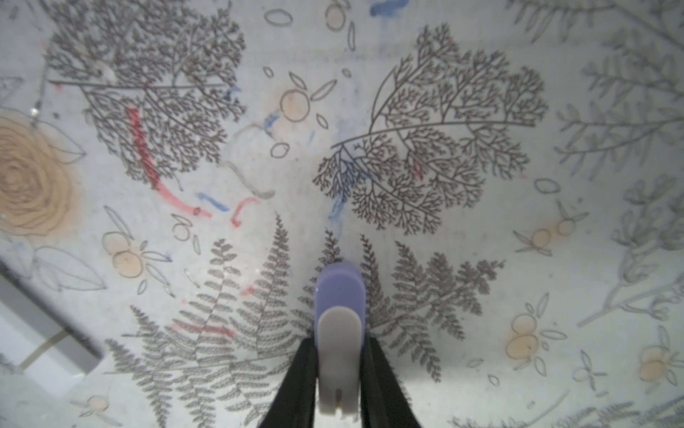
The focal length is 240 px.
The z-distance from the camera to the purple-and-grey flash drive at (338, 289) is 84 mm.
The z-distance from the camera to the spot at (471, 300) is 92 mm.
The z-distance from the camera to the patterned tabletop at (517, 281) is 90 mm.
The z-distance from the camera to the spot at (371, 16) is 70 mm.
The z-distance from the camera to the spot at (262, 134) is 78 mm.
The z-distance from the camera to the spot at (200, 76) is 74 mm.
